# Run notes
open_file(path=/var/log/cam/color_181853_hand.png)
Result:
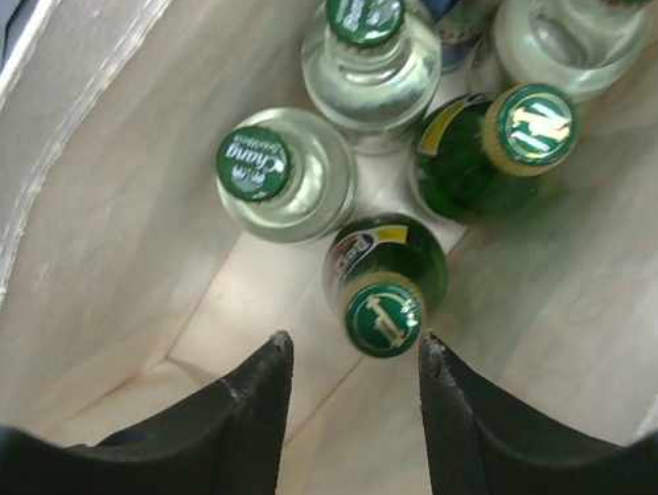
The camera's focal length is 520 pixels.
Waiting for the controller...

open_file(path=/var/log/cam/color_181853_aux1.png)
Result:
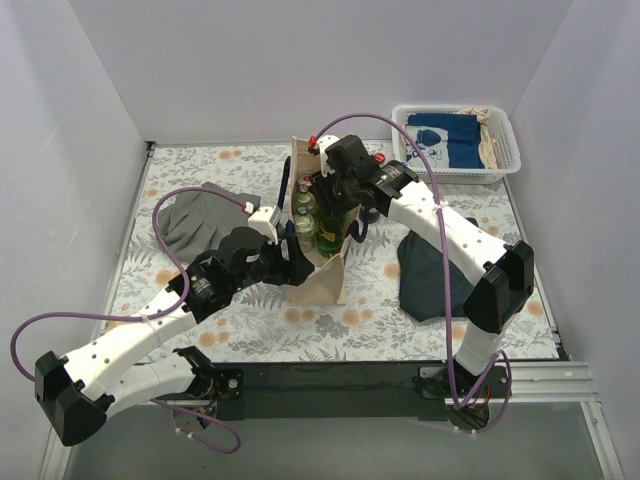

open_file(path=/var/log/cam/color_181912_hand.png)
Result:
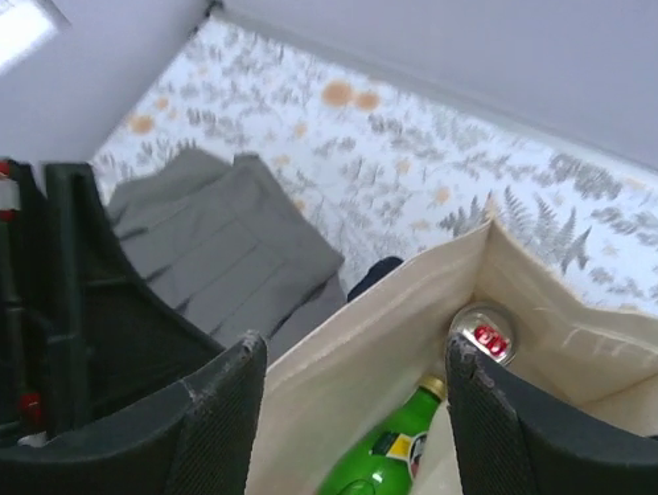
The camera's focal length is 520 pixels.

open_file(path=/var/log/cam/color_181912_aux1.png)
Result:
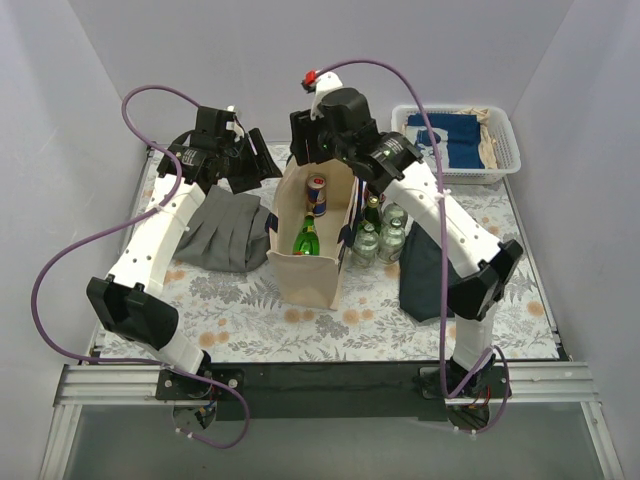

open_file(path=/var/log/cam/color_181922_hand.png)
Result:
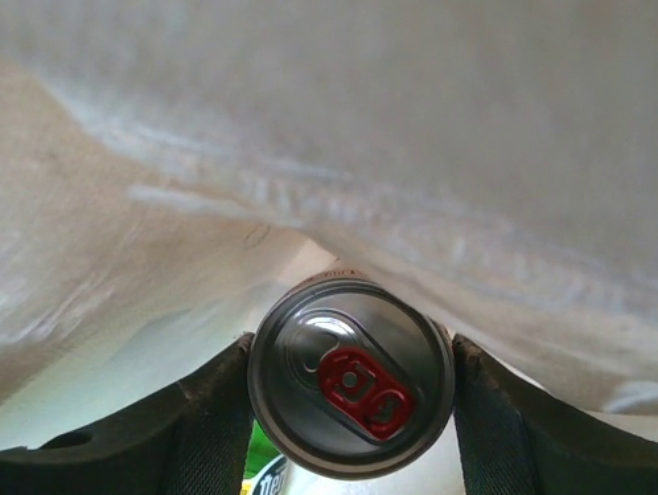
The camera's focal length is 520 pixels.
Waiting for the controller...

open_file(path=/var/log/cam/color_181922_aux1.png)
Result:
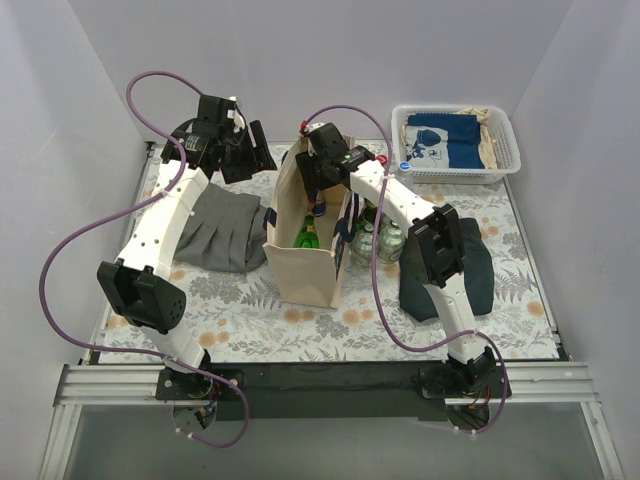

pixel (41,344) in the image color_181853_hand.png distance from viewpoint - 185 millimeters.
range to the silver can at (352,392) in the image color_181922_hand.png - 119 millimeters.
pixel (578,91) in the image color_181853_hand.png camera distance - 227 millimeters.
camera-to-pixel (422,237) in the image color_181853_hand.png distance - 243 millimeters.
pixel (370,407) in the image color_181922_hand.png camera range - 119 millimeters.
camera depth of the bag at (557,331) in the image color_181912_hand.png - 290 millimeters.
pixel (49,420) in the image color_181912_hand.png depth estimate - 165 millimeters.
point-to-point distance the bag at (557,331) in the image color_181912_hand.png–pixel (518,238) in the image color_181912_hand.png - 262 millimeters.
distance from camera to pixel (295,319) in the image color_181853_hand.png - 359 millimeters.
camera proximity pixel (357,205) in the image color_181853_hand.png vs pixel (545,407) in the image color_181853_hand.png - Pixel (545,407) in the image color_181853_hand.png.
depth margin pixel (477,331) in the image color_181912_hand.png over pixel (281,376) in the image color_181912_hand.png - 100 millimeters.
